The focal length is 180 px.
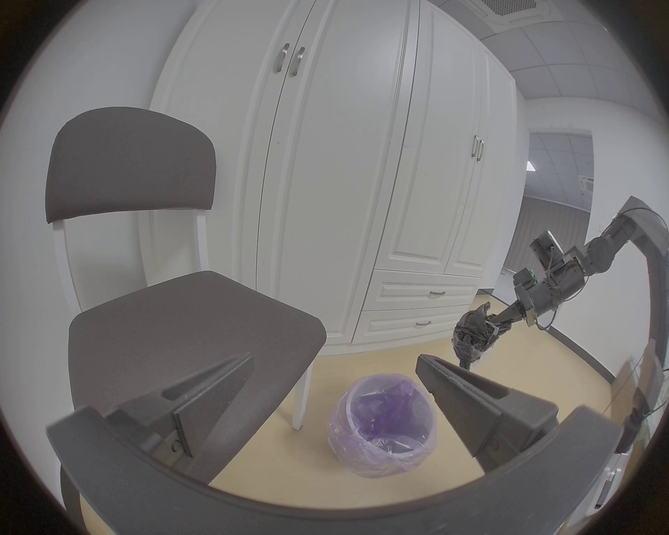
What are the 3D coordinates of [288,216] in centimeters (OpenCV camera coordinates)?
(-13.0, -15.0, 50.2)

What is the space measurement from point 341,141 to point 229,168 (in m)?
0.319

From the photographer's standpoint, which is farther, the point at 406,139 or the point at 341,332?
the point at 341,332

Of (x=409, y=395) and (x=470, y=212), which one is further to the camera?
(x=470, y=212)

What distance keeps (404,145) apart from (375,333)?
2.508 ft

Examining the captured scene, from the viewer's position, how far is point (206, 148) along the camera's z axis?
32.5 centimetres

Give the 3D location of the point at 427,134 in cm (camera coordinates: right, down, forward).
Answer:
(32.9, -47.3, 50.4)

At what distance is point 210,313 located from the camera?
266 millimetres

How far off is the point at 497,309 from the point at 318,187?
2.370 metres

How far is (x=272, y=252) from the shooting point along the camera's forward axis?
0.530m

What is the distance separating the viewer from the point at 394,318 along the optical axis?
31.17 inches

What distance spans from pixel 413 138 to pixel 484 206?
535 mm

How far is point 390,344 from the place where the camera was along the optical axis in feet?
2.869

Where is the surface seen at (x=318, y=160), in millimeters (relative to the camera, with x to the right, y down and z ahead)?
(-42, -303, 463)

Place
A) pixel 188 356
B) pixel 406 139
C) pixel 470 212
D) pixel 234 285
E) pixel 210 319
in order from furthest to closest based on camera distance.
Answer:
pixel 470 212
pixel 406 139
pixel 234 285
pixel 210 319
pixel 188 356

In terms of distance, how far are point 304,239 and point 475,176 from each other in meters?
0.797

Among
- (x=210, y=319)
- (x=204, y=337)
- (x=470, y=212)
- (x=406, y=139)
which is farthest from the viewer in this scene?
(x=470, y=212)

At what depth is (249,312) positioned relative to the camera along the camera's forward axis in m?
0.298

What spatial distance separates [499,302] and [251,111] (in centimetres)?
297.8

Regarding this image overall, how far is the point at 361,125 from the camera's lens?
0.450 metres

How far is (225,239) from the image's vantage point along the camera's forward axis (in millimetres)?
473

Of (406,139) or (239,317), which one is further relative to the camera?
(406,139)

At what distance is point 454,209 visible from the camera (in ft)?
2.157
